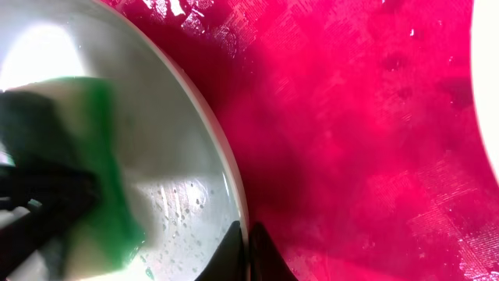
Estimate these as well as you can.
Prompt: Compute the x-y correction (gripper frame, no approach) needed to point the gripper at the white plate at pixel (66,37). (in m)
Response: 0.079m left, 0.066m up

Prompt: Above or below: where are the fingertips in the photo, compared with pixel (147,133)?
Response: below

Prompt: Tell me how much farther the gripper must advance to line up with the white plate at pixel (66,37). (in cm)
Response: 4.6cm

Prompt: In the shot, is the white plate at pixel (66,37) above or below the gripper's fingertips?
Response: above

